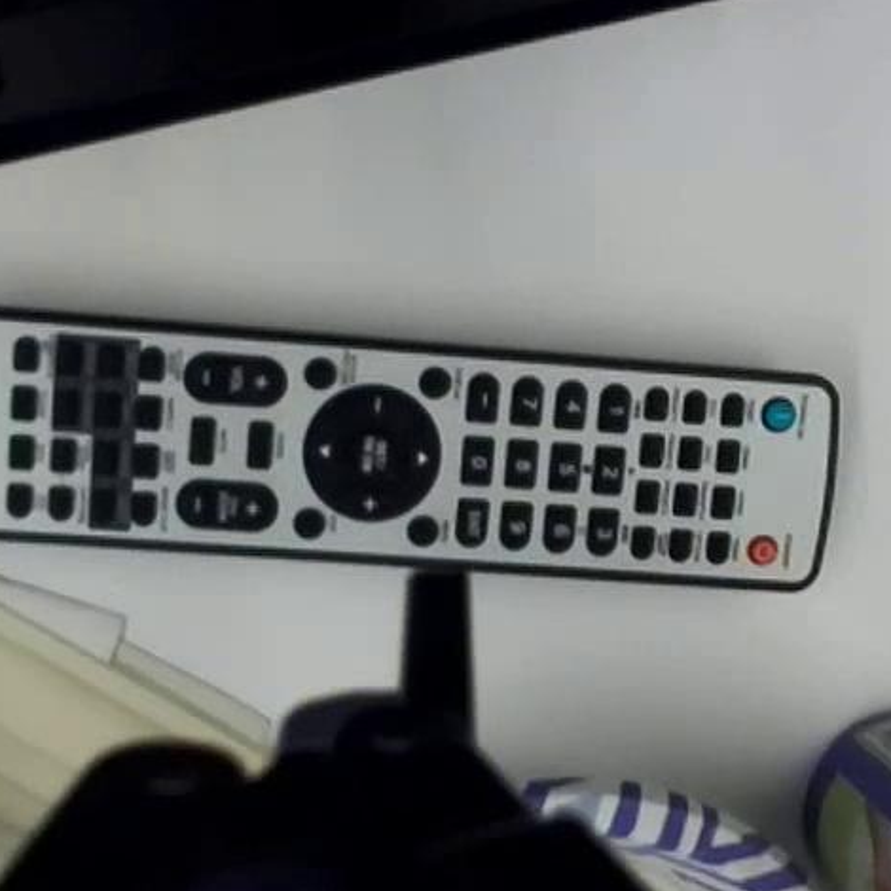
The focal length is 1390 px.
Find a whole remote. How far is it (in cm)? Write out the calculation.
Location: (370, 446)
Endpoints: (358, 559), (374, 340)
Apparent size = sqrt((374 - 358)^2 + (559 - 340)^2) = 220 px
Actual size ≈ 4.9 cm
Depth = focal length * actual size / apparent size = 1390 * 4.9 / 220 = 31.0 cm
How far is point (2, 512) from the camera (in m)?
0.30
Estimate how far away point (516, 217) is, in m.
0.33
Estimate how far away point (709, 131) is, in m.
0.33
